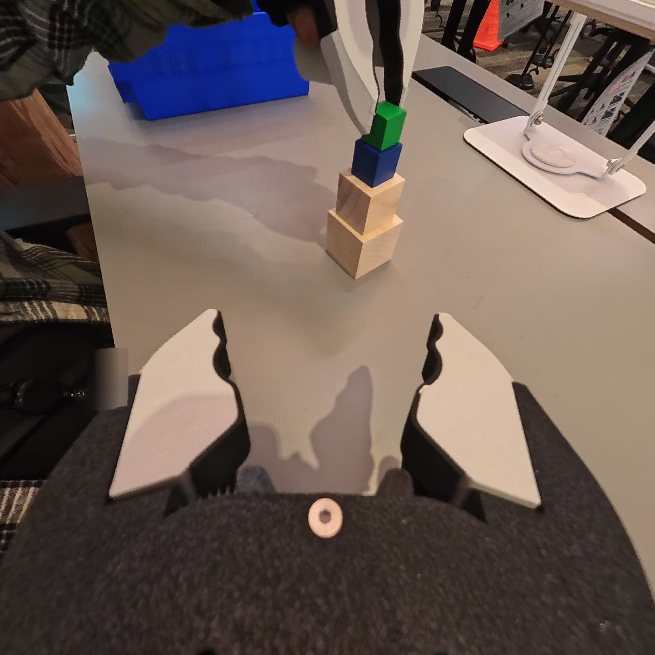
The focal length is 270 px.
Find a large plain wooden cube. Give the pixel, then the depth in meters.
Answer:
(365, 248), 0.249 meters

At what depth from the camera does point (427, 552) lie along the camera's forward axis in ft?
0.15

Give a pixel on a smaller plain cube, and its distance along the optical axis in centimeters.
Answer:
[370, 202], 21.3 centimeters

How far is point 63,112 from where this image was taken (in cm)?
162.2

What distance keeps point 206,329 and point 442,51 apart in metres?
0.85

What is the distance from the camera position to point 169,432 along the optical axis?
68 millimetres

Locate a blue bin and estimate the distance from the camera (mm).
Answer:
(212, 81), 401 mm

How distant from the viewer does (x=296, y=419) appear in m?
0.21

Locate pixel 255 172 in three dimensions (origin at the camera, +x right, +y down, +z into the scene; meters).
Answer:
(-0.096, -0.204, 0.362)

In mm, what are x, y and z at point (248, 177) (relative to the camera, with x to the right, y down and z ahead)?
(-103, -195, 357)

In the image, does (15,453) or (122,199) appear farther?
(122,199)

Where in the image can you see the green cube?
(386, 126)

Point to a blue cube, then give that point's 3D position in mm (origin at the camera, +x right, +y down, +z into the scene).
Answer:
(375, 163), at (35, -119, 199)

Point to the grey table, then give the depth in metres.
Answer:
[496,319], 0.267 metres

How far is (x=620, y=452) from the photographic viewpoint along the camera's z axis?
0.694 feet

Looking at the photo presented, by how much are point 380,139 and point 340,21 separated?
0.06m

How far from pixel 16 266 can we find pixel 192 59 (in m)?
0.34

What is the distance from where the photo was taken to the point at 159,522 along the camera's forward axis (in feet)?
0.17

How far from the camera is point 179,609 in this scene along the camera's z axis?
0.128ft

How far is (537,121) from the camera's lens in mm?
425

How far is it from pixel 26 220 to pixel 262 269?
35.0 centimetres

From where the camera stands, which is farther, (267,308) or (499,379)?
(267,308)

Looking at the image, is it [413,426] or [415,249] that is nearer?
[413,426]
